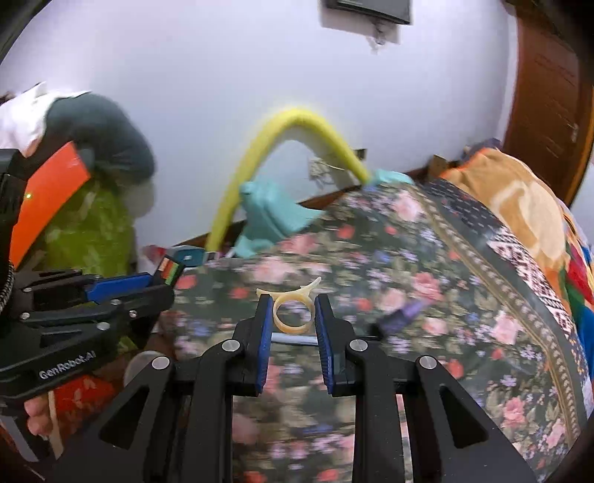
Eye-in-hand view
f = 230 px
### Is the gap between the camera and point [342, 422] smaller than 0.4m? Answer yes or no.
Yes

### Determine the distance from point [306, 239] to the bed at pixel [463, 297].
About 0.268m

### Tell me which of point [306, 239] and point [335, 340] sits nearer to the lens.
Point [335, 340]

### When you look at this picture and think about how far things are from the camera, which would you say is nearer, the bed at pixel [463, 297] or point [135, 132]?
The bed at pixel [463, 297]

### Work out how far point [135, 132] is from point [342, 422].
About 0.726m

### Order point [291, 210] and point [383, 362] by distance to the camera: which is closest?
Point [383, 362]

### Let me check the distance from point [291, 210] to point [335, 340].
About 0.695m

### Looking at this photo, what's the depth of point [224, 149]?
About 0.762m

